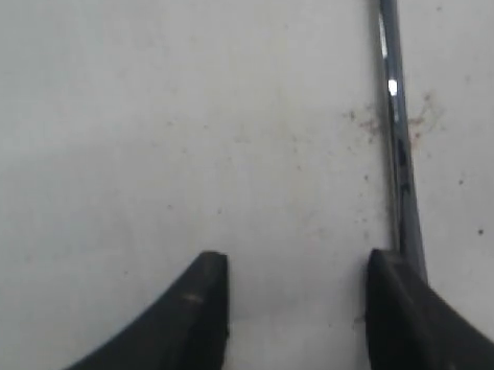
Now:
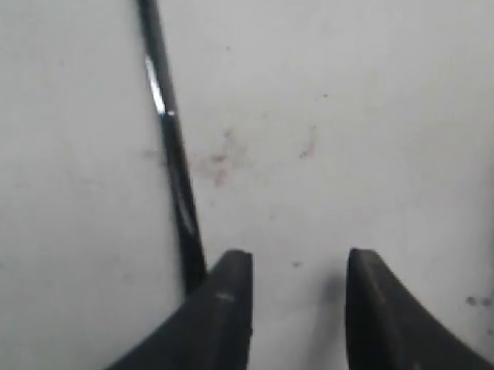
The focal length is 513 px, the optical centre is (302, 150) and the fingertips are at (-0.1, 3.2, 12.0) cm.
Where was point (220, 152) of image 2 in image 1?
[419, 115]
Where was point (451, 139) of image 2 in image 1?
out of view
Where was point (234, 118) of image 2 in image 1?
[436, 81]
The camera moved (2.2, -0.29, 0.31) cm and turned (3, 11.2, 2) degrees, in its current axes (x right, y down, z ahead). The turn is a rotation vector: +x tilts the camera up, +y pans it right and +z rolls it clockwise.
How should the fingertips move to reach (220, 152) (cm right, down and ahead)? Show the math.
In image 1: (419, 115)
Lens distortion: small
Without the rotation = (419, 115) rotated by (-3, -11.2, -2) degrees = (316, 140)
Disparity in x = 316 - 220 = 96 px
Pixels from centre = 316 - 302 = 14 px
Depth = (focal length * move right - pixels from centre * move ahead) / disparity = (513 * 2.2 - 14 * 0.31) / 96 = (1128.6 - 4.34) / 96 = 1124.26 / 96 = 11.7 cm
Right of the camera = (x - centre x) * depth / focal length = (220 - 302) * 11.7 / 513 = -1.9 cm
Down from the camera = (y - centre y) * depth / focal length = (152 - 150) * 11.7 / 513 = 0.0 cm
From the fingertips = (right, down, depth) - fingertips = (-1.9, 0.0, 11.7) - (-0.1, 3.2, 12.0) = (-1.8, -3.2, -0.3) cm
Would the fingertips close on that exact spot? no
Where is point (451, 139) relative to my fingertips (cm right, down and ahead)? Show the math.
In image 1: out of view, so can't triangulate
Depth: about 13.8 cm
Right of the camera = (x - centre x) * depth / focal length = (451 - 302) * 13.8 / 513 = 4.0 cm
Down from the camera = (y - centre y) * depth / focal length = (139 - 150) * 13.8 / 513 = -0.3 cm
From the fingertips = (right, down, depth) - fingertips = (4.0, -0.3, 13.8) - (-0.1, 3.2, 12.0) = (4.1, -3.5, 1.8) cm
Would the fingertips close on that exact spot? no
